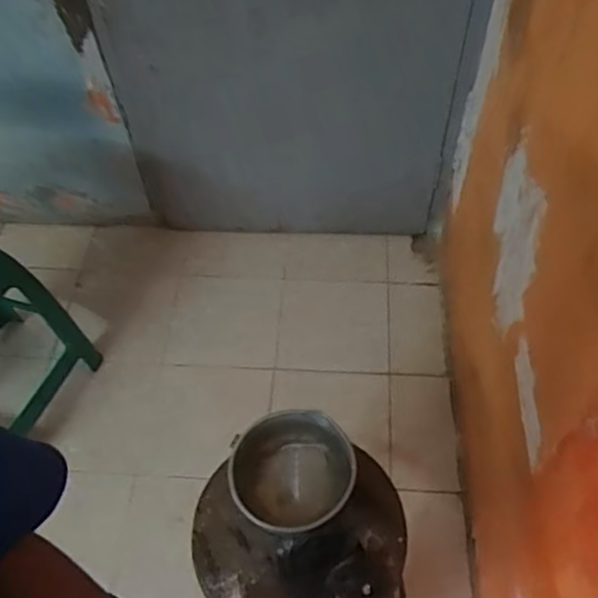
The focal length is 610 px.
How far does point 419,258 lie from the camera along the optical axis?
181.6 cm

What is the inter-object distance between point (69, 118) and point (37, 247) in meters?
0.52

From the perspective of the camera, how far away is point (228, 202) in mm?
1800

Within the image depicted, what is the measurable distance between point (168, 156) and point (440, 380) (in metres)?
0.94

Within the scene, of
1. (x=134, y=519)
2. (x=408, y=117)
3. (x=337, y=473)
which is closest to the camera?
(x=337, y=473)

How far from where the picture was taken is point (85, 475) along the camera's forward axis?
4.676 ft

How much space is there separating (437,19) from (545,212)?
0.56 metres

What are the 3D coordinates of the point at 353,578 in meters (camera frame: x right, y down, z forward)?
(0.071, 0.360, 0.787)

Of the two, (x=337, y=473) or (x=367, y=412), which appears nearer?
(x=337, y=473)

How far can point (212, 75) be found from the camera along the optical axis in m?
1.43

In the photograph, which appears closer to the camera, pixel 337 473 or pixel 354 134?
pixel 337 473

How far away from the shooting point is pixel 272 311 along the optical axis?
5.872 ft

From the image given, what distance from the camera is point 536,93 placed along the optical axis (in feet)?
3.38

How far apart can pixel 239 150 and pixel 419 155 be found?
487 mm

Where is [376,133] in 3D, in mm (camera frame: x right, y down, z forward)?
(201, -430, 1590)

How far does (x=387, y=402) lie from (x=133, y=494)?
65.4 centimetres

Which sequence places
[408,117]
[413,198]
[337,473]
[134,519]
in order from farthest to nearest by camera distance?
1. [413,198]
2. [408,117]
3. [134,519]
4. [337,473]

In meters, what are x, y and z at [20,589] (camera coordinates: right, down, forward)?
(-0.177, 0.185, 0.389)

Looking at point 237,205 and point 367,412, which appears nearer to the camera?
point 367,412

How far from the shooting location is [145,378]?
1610 millimetres

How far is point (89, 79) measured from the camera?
1.48 m

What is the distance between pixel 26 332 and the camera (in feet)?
5.52

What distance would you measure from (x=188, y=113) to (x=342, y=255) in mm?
615
